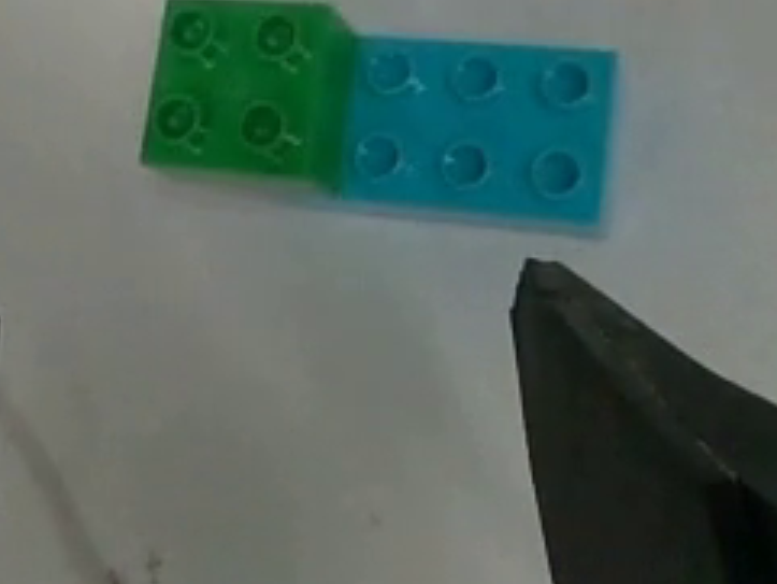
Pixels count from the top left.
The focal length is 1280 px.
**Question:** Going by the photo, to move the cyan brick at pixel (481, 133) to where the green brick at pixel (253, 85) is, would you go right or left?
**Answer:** left

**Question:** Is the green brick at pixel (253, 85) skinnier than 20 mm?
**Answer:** no

